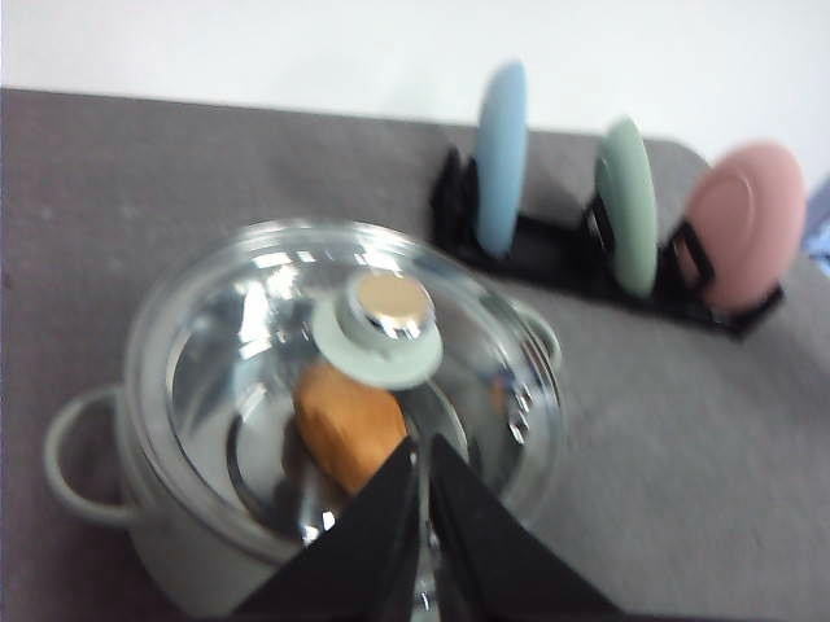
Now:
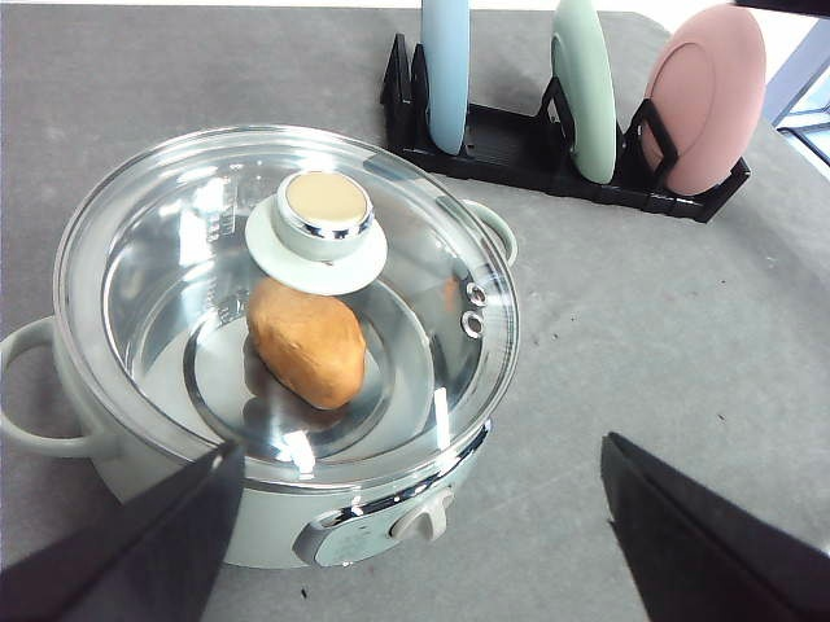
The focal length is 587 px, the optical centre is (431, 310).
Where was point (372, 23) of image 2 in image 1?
[429, 137]
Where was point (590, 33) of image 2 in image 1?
[636, 157]
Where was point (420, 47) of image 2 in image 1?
[474, 160]
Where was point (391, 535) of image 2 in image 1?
out of view
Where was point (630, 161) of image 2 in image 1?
[667, 276]
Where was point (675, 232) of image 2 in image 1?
[710, 347]
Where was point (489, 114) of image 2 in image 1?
[532, 224]
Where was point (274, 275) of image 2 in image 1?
[334, 363]
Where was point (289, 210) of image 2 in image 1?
[358, 306]
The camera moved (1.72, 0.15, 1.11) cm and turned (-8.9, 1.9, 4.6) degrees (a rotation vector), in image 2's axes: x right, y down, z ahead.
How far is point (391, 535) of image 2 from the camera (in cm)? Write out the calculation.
Same point in image 1: out of view, so can't triangulate
Estimated depth ≈ 31.1 cm
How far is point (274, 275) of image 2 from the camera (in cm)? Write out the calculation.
Same point in image 1: (334, 363)
Lens distortion: small
Corrected for the turn = (334, 363) rotated by (8.9, -1.9, -4.6) degrees = (315, 280)
Parallax in x = 315 − 274 = 41 px
Pixels from centre = 315 − 431 = -116 px
Depth = (focal length × move right − pixels from centre × move ahead) / parallax = (587 × 1.72 − (-116) × 1.11) / 41 = (1009.64 − (-128.76)) / 41 = 1138.4 / 41 = 27.8 cm
